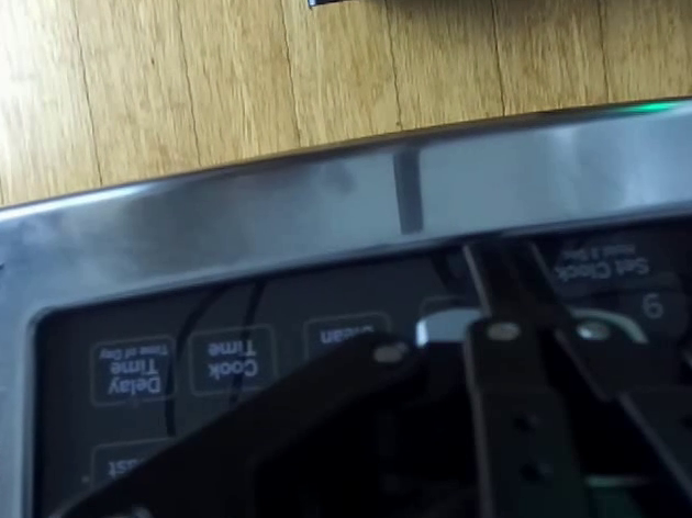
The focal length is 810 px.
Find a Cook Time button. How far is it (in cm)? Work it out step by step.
Location: (233, 352)
Endpoints: (191, 365), (274, 354)
Apparent size = sqrt((274 - 191)^2 + (365 - 354)^2) = 84 px
Physical size: about 1.9 cm
Depth = focal length * physical size / apparent size = 810 * 1.9 / 84 = 18.3 cm
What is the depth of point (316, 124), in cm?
107.5
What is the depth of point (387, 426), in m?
0.118
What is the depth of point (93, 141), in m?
1.091
